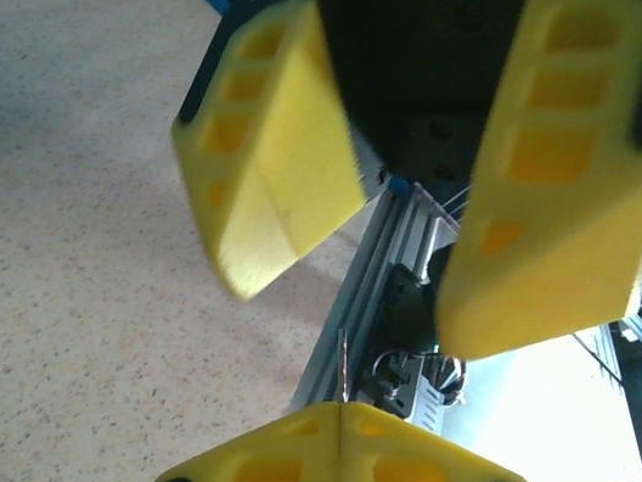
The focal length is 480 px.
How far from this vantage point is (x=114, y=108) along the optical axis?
17.53 inches

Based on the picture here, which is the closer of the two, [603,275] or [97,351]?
[603,275]

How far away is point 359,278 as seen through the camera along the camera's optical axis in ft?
1.795

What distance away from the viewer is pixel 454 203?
770 mm

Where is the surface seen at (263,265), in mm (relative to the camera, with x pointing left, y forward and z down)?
(12, 98, 5)

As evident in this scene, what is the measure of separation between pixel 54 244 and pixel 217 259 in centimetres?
30.6

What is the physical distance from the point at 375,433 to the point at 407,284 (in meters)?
0.518

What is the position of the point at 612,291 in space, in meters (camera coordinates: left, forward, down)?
(-0.044, 0.070, 0.008)

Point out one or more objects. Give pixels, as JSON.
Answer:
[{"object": "key", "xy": [343, 370]}]

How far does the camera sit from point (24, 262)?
0.320 meters

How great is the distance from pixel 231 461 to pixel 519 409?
65.1cm

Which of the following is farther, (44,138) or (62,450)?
(44,138)

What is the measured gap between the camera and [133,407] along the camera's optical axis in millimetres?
314

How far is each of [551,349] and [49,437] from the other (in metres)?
0.756

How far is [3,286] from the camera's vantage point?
0.304 metres

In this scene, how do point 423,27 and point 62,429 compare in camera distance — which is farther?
point 62,429

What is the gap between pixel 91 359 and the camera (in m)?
0.313

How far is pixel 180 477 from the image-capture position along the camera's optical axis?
6.4 centimetres
